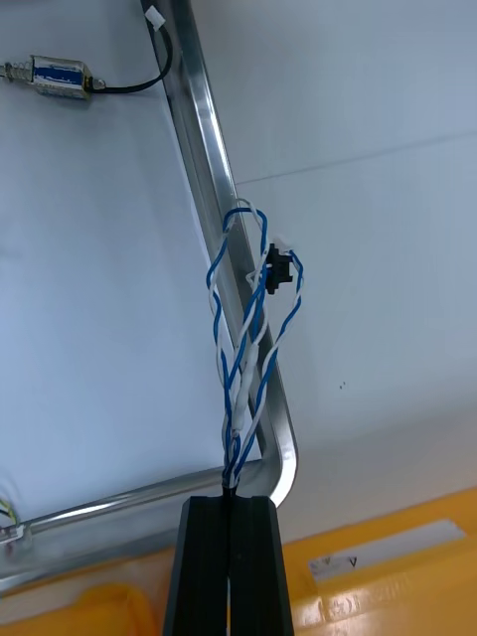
<question>What is the distance between the camera and point (x=187, y=201)? Answer in cm. Tell me briefly.</question>
<answer>Estimated at 23.5 cm.</answer>
<question>In this picture, how far from the camera is point (x=169, y=337)? Answer in cm. Tell me briefly.</question>
<answer>24.1 cm, roughly.</answer>
<question>Judging from the image, how far is point (x=128, y=220) from the metal tray located at (x=214, y=188)? Answer in cm. Tell me briefly.</question>
<answer>My estimate is 5.8 cm.</answer>
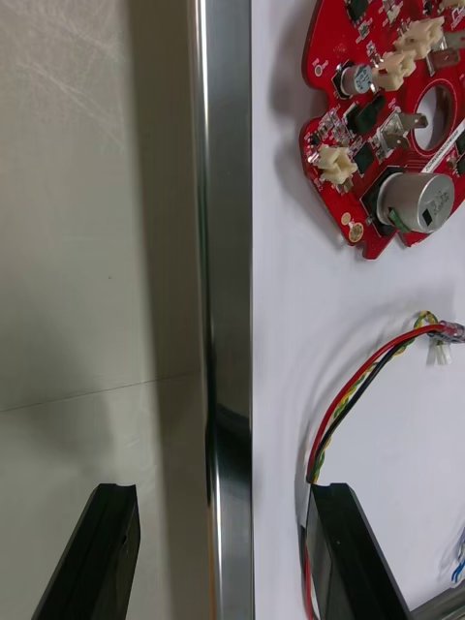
<question>What is the distance between the camera and the circuit board located at (x=388, y=125)? Answer in cm. Tell me briefly.</question>
<answer>Estimated at 12.1 cm.</answer>
<question>In this picture, how far from the camera is point (x=376, y=384)? Answer in cm. Tell me briefly.</question>
<answer>16.0 cm, roughly.</answer>
<question>Judging from the image, how far is the white liner located at (x=280, y=319) from the counter located at (x=281, y=276)? Answer in cm. Tell me briefly.</question>
<answer>My estimate is 1.5 cm.</answer>
